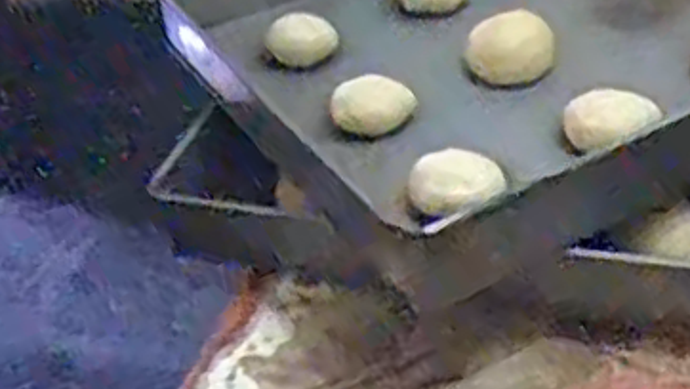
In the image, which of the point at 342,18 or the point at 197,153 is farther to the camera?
the point at 342,18

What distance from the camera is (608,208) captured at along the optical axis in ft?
2.128

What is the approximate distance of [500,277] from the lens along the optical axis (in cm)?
65.4

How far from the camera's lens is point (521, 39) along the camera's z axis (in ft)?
2.549

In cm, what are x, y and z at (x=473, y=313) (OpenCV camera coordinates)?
(7.8, 7.2, 66.0)

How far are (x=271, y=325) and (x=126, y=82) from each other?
0.206 metres

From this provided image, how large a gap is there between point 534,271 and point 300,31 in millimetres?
299

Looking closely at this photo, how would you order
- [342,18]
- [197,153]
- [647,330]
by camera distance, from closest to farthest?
[647,330] → [197,153] → [342,18]

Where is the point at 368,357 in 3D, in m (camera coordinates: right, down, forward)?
(0.015, 0.100, 0.669)

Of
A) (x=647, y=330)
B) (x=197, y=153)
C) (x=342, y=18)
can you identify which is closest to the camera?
(x=647, y=330)

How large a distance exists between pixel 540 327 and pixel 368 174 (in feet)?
0.557

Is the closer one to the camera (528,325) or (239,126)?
(528,325)

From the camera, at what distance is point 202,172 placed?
73.9cm

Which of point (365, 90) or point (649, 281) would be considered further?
point (365, 90)

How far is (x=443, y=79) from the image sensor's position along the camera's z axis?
76.3 cm

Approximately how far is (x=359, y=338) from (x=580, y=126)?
0.636 ft

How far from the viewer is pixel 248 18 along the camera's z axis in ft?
2.839

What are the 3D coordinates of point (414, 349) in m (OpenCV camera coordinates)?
(0.042, 0.094, 0.664)

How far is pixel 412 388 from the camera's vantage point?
25.39 inches

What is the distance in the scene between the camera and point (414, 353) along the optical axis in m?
0.663

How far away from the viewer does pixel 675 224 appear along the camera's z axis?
0.661m

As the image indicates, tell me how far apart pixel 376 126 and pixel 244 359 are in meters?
0.181

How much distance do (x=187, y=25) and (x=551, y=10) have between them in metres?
0.372
